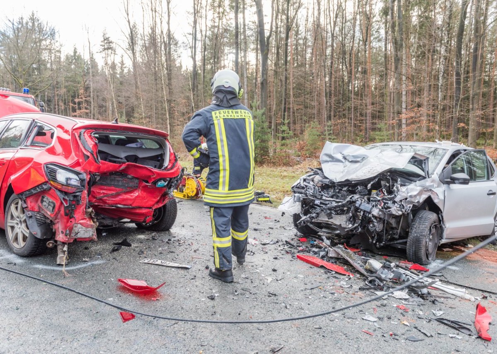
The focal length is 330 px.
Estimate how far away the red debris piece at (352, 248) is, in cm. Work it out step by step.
Edges: (343, 244), (360, 250)
Real size ≈ 25.4 cm
Size in pixels = √((360 − 343)² + (250 − 244)²) = 18 px
Distance from the camera = focal length × real size / size in pixels = 330 × 25.4 / 18 = 465.7 cm
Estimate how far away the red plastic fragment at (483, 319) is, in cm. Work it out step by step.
Edges: (482, 305), (482, 338)
Real size ≈ 27.5 cm
Size in pixels = 338 − 305 = 33 px
Distance from the camera = focal length × real size / size in pixels = 330 × 27.5 / 33 = 275.0 cm
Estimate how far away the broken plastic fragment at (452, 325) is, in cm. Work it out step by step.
Edges: (435, 318), (472, 334)
Real size ≈ 33.1 cm
Size in pixels = √((472 − 435)² + (334 − 318)²) = 40 px
Distance from the camera = focal length × real size / size in pixels = 330 × 33.1 / 40 = 273.1 cm
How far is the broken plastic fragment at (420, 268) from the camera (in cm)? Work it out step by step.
Edges: (410, 266), (429, 269)
Real size ≈ 23.6 cm
Size in pixels = √((429 − 410)² + (269 − 266)²) = 19 px
Distance from the camera = focal length × real size / size in pixels = 330 × 23.6 / 19 = 409.9 cm
